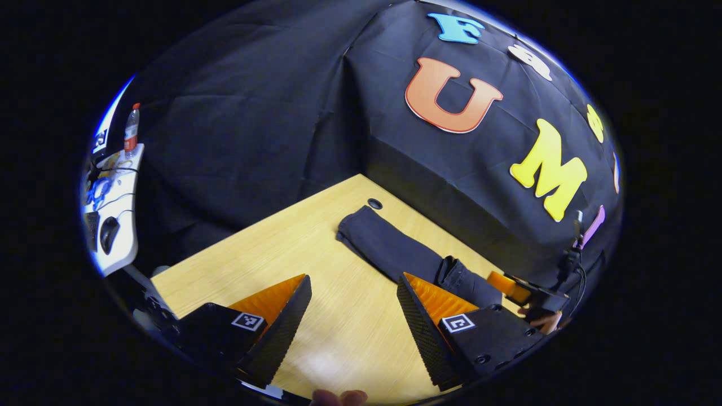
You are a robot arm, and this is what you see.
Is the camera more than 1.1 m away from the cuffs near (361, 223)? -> no
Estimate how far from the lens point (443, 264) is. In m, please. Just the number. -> 0.452
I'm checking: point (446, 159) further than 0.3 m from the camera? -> yes
